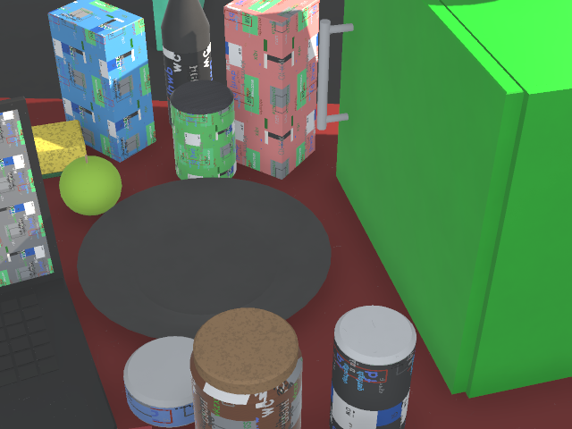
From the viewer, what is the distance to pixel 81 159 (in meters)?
1.006

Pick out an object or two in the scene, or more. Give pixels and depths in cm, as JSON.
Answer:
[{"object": "box", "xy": [273, 80], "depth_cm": 100.8}, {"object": "jar", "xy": [247, 372], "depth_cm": 66.3}]

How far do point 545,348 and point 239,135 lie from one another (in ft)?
1.510

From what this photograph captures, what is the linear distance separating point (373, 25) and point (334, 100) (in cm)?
187.5

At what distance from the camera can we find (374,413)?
727mm

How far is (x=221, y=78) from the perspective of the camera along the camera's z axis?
2.843m

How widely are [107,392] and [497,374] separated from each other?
1.169 ft

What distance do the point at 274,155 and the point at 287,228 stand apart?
0.381 feet

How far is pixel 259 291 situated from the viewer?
0.922 m

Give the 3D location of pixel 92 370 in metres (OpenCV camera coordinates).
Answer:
(-0.179, 0.145, 0.826)

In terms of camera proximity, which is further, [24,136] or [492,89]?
[24,136]

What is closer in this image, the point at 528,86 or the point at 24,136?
the point at 528,86

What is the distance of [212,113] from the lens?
3.303 feet

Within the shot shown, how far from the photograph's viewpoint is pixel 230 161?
3.490 ft

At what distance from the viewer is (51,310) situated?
34.94 inches

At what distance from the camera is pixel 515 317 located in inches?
30.08

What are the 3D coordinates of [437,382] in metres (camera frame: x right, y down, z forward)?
(0.141, 0.157, 0.832)

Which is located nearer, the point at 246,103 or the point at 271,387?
the point at 271,387
